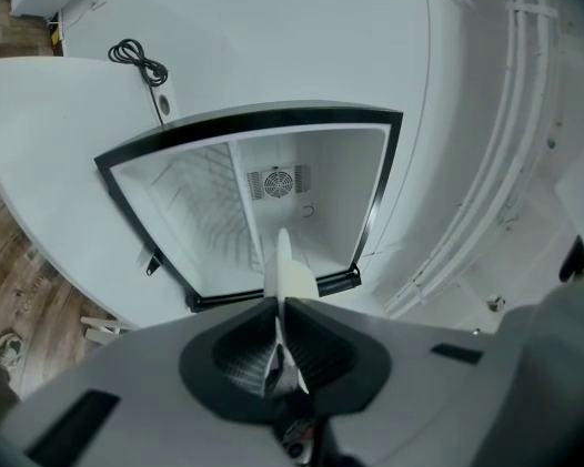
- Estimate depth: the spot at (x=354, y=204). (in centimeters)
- 35.1 cm
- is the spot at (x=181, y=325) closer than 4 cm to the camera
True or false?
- False
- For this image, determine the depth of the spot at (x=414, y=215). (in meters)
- 1.566 m
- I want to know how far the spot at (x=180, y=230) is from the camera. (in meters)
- 0.328 m
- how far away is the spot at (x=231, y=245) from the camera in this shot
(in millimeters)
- 520 mm
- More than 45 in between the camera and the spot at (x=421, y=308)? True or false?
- True
